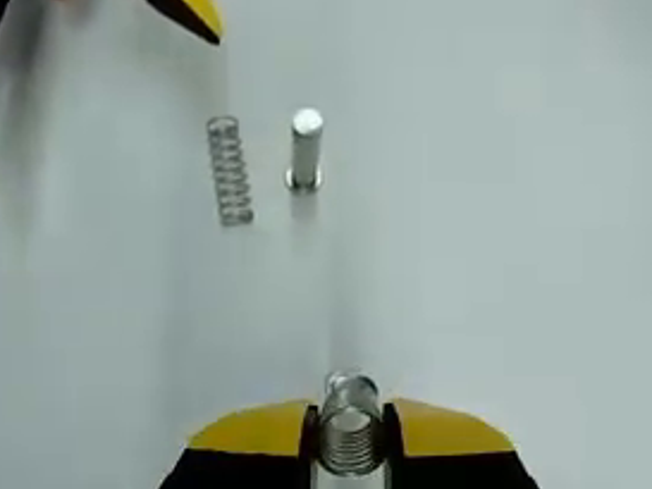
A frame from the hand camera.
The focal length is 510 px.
As seen in the photo, which lies farther from the camera: the half-hidden spring at (352, 437) or pixel (416, 449)?
=> the half-hidden spring at (352, 437)
Please tell me the depth of pixel (249, 313) as seen from the camera. I need it in inches.
=> about 8.8 in
How far away does pixel (349, 137) sit from the point where this was shot (inches)?
=> about 9.9 in
Need depth of pixel (56, 263) from the camera. I need it in inches.
=> about 8.7 in
I want to know how far pixel (235, 249) is from the camera. I need it in inches.
=> about 9.1 in
